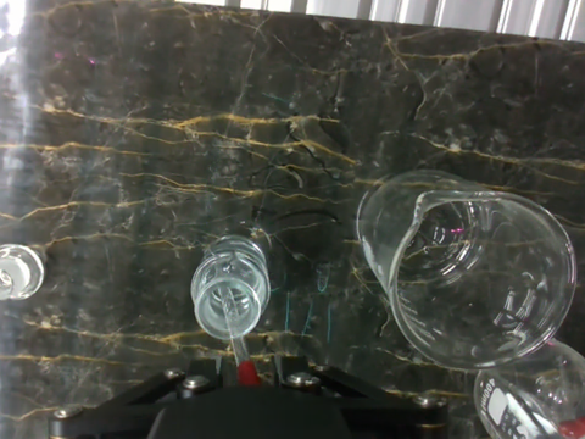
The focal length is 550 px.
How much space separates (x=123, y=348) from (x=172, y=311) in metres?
0.04

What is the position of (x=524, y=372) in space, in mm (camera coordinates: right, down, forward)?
(150, 99, 370)

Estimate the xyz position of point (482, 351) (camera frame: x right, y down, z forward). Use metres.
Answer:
(0.093, 0.065, 0.280)

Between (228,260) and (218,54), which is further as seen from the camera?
(218,54)

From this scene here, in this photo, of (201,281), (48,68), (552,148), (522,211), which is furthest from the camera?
(552,148)

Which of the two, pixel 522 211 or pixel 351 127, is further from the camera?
pixel 351 127

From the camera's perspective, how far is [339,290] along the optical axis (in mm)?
368

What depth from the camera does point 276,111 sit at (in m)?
0.34

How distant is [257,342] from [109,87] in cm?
19.1

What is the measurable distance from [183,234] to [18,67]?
5.60 inches

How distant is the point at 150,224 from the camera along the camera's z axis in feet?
1.15

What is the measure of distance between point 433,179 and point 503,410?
14.3 centimetres

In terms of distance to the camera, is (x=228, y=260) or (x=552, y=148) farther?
(x=552, y=148)

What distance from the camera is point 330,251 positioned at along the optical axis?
1.187 feet

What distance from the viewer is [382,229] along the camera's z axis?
0.997 feet

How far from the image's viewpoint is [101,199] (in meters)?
0.35

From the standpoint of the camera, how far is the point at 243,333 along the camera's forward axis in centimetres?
29.1

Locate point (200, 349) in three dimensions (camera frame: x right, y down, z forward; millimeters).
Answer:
(-63, 88, 373)

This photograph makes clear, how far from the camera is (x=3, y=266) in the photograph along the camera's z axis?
0.34 m

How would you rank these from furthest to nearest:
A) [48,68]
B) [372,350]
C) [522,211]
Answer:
1. [372,350]
2. [48,68]
3. [522,211]

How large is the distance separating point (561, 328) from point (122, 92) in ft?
1.06

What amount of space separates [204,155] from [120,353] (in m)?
0.15

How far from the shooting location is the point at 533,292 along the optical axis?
11.17 inches
